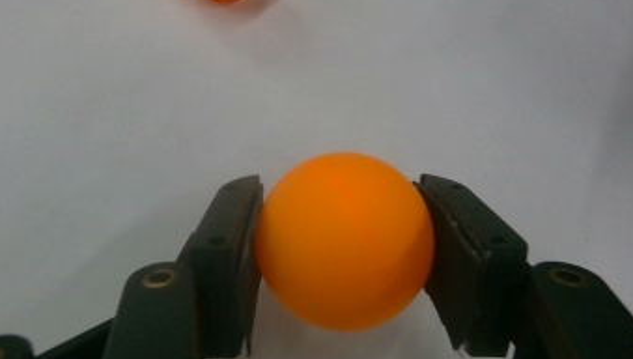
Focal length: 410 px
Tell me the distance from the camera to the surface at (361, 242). around 69 mm
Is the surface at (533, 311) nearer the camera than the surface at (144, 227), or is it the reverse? the surface at (533, 311)
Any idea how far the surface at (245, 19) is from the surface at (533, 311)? around 158 mm
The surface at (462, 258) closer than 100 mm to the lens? yes
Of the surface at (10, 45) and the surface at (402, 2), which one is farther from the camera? the surface at (402, 2)
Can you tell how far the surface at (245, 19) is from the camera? around 176 mm
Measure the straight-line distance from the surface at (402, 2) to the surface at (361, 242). around 172 mm
